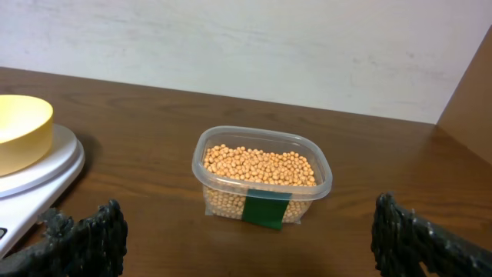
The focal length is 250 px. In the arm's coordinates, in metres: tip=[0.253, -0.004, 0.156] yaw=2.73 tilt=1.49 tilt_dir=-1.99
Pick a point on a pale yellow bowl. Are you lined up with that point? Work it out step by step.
Pale yellow bowl: pixel (26, 111)
Where the gripper would land if lowered straight down: below the picture
Gap right in the picture ≈ -0.263 m
Gap up in the picture ≈ 0.213 m
Picture right, in the arm's axes = (cos(yaw), sin(yaw)) = (cos(2.73), sin(2.73)) = (-0.916, 0.400)
Picture up, in the arm's axes = (-sin(yaw), cos(yaw)) = (-0.400, -0.916)
Move = gap right · picture right + gap up · picture up = -0.263 · (-0.916, 0.400) + 0.213 · (-0.400, -0.916) = (0.156, -0.300) m
New position = tip + move = (0.253, -0.004) + (0.156, -0.300) = (0.409, -0.304) m
Distance to move = √(0.156² + (-0.300)²) = 0.338 m
Lined up (within 0.02 m)? 0.338 ≥ 0.02, so no
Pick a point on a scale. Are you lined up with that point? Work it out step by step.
Scale: pixel (33, 185)
Where the gripper would land if lowered straight down: below the picture
Gap right in the picture ≈ -0.208 m
Gap up in the picture ≈ 0.133 m
Picture right, in the arm's axes = (cos(yaw), sin(yaw)) = (cos(2.73), sin(2.73)) = (-0.916, 0.400)
Picture up, in the arm's axes = (-sin(yaw), cos(yaw)) = (-0.400, -0.916)
Move = gap right · picture right + gap up · picture up = -0.208 · (-0.916, 0.400) + 0.133 · (-0.400, -0.916) = (0.137, -0.205) m
New position = tip + move = (0.253, -0.004) + (0.137, -0.205) = (0.390, -0.209) m
Distance to move = √(0.137² + (-0.205)²) = 0.247 m
Lined up (within 0.02 m)? 0.247 ≥ 0.02, so no
